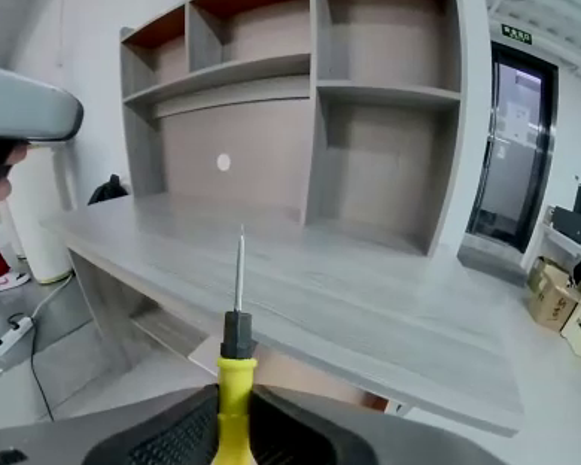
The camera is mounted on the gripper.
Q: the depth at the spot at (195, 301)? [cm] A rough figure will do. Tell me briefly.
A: The spot at (195, 301) sits about 20 centimeters away.
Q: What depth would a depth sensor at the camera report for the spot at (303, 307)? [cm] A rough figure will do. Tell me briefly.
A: 22 centimeters.
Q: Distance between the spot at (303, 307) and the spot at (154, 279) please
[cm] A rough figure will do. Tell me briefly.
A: They're about 18 centimeters apart.
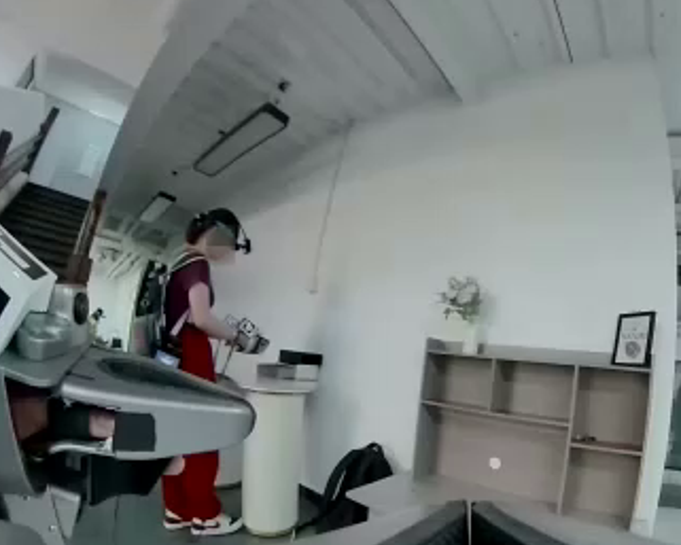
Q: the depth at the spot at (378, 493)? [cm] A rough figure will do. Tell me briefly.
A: The spot at (378, 493) sits about 100 centimeters away.
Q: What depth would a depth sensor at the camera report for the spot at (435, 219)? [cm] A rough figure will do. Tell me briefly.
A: 161 centimeters.
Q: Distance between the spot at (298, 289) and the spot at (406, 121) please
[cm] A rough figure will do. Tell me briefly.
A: They're about 131 centimeters apart.
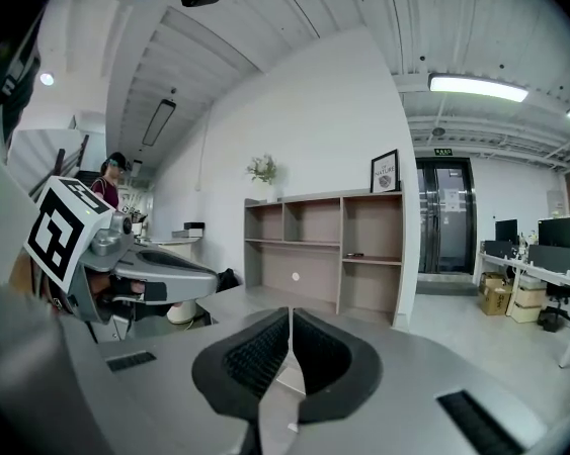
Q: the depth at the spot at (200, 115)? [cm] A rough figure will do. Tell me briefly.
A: The spot at (200, 115) sits about 189 centimeters away.
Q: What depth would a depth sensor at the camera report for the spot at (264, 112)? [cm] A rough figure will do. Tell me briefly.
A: 110 centimeters.
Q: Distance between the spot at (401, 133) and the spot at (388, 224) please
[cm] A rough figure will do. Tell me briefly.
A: They're about 48 centimeters apart.
